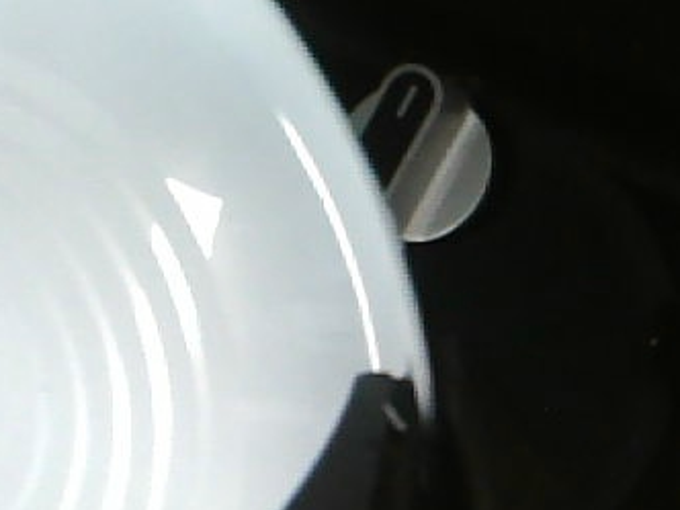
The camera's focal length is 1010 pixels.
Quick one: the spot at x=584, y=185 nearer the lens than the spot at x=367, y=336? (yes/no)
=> No
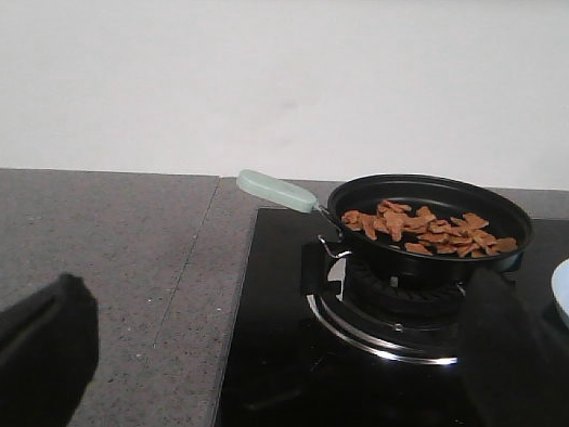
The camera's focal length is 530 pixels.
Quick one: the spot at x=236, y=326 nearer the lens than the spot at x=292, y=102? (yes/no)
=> Yes
